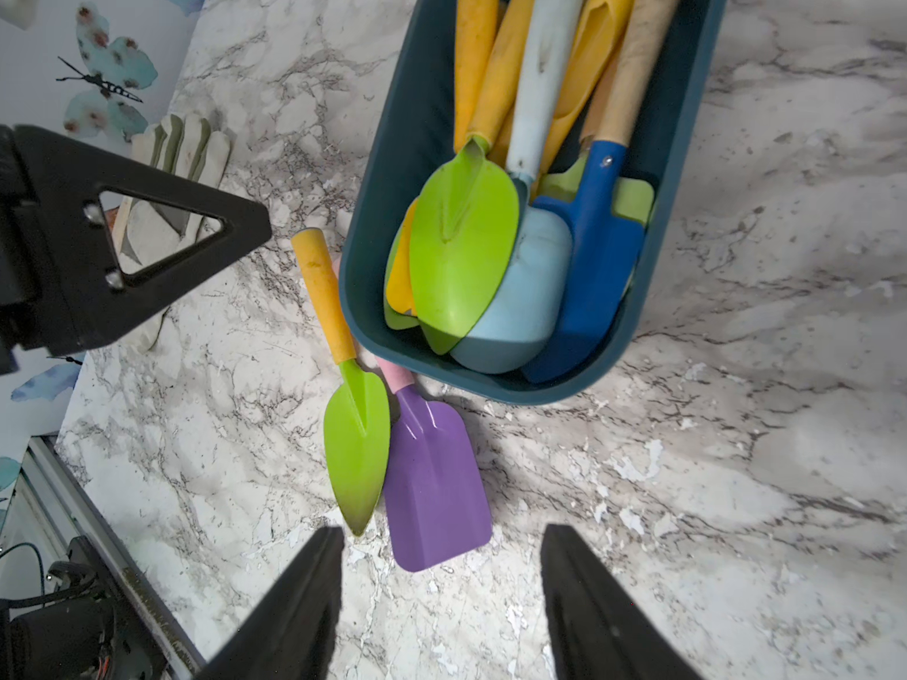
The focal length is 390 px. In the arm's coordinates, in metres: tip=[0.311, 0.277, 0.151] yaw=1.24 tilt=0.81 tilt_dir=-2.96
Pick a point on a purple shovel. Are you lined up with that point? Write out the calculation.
Purple shovel: pixel (439, 513)
Going straight down, the gripper lands at: (549, 482)
Gap right in the picture ≈ -0.065 m
Gap up in the picture ≈ -0.019 m
Picture right, in the arm's axes = (cos(yaw), sin(yaw)) = (cos(1.24), sin(1.24)) = (0.325, 0.946)
Picture up, in the arm's axes = (-sin(yaw), cos(yaw)) = (-0.946, 0.325)
Move = gap right * picture right + gap up * picture up = -0.065 * (0.325, 0.946) + (-0.019) * (-0.946, 0.325) = (-0.003, -0.068) m
Target = tip + move = (0.311, 0.277) + (-0.003, -0.068) = (0.308, 0.209) m
Distance to move = sqrt((-0.003)^2 + (-0.068)^2) = 0.068 m
Lined up (within 0.02 m)? 0.068 >= 0.02, so no
